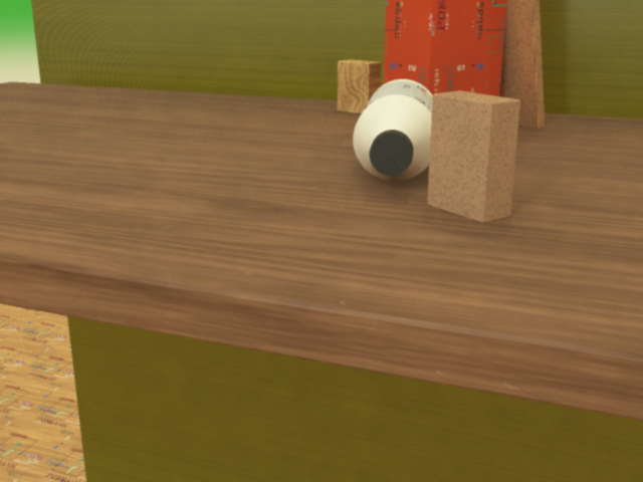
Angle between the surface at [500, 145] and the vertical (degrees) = 0
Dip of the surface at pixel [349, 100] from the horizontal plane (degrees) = 90
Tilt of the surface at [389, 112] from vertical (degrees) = 59
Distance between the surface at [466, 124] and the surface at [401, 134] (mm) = 60
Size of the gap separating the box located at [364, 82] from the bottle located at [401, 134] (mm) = 187
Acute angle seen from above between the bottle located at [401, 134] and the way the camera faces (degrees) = 8
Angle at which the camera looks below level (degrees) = 19
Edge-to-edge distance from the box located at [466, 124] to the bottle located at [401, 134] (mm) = 17
